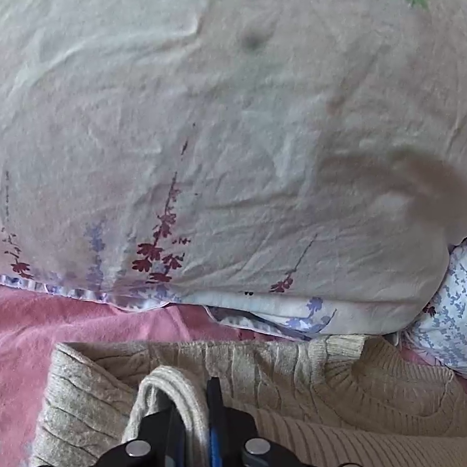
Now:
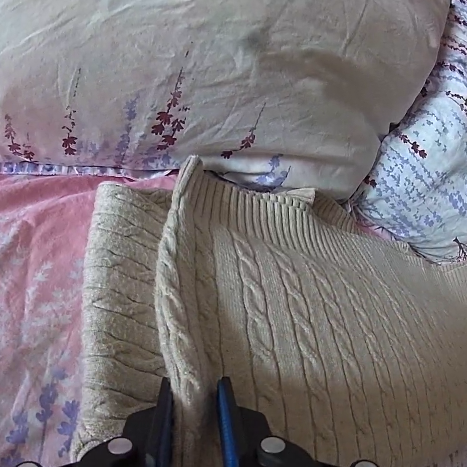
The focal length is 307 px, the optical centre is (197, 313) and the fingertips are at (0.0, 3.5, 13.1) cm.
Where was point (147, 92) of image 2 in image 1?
[119, 214]
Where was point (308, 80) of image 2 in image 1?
[389, 197]
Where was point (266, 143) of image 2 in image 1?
[308, 289]
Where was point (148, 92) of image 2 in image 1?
[120, 214]
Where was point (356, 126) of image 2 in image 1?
[434, 252]
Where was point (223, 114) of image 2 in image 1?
[246, 249]
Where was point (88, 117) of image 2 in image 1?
[35, 245]
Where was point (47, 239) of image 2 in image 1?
out of view
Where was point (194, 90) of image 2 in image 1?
[199, 212]
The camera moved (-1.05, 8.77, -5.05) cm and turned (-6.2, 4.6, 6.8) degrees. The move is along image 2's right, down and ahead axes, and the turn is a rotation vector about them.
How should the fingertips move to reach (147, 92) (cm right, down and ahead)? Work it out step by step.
Match in image 1: (119, 214)
Lens distortion: too large to triangulate
Depth by eye ≈ 14.3 cm
Right of the camera ≈ -2.9 cm
Down from the camera ≈ -12.8 cm
From the fingertips = (right, down, depth) − fingertips = (-2.9, -12.8, 14.3) − (0.0, 3.5, 13.1) = (-2.9, -16.3, 1.2) cm
Between the fingers? no
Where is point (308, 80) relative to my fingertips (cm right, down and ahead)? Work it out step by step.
Match in image 1: (389, 197)
Lens distortion: too large to triangulate
Depth by eye ≈ 14.8 cm
Right of the camera ≈ 7.3 cm
Down from the camera ≈ -15.2 cm
From the fingertips = (right, down, depth) − fingertips = (7.3, -15.2, 14.8) − (0.0, 3.5, 13.1) = (7.3, -18.7, 1.7) cm
Between the fingers? no
